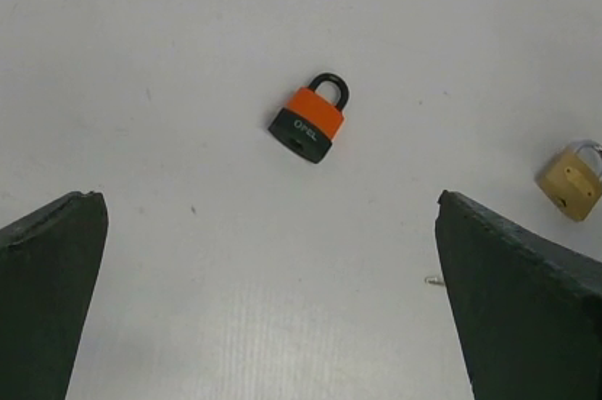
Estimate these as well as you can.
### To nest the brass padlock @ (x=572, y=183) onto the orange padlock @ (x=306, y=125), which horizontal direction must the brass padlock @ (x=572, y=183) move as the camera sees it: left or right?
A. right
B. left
B

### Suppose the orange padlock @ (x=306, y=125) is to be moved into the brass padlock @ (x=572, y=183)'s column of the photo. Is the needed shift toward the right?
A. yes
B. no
A

